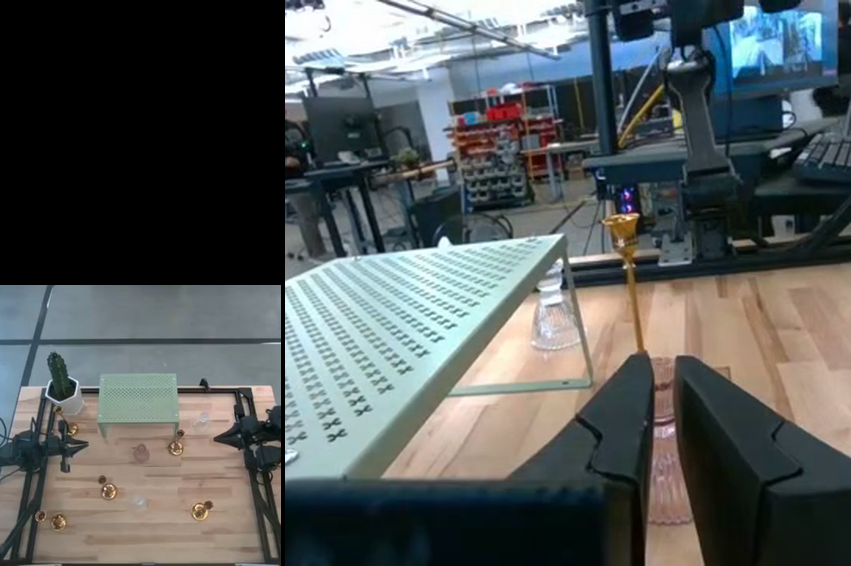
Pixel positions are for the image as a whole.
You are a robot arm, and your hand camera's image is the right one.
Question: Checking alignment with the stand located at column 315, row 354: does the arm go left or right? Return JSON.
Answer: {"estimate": "left"}

